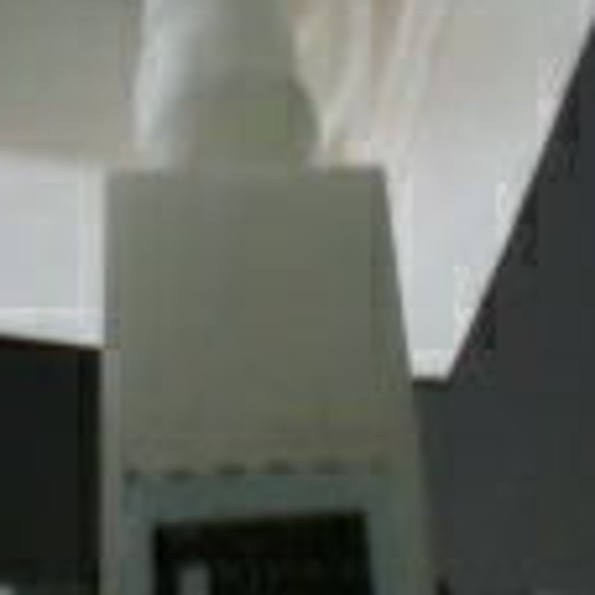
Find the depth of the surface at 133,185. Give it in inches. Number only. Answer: 3.1
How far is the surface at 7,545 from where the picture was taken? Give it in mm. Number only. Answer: 227
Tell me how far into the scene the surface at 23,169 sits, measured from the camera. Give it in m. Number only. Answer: 0.123
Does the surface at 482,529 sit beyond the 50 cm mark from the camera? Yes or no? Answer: no
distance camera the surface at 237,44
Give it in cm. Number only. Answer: 8.6
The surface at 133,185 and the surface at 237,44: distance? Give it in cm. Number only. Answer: 1.5
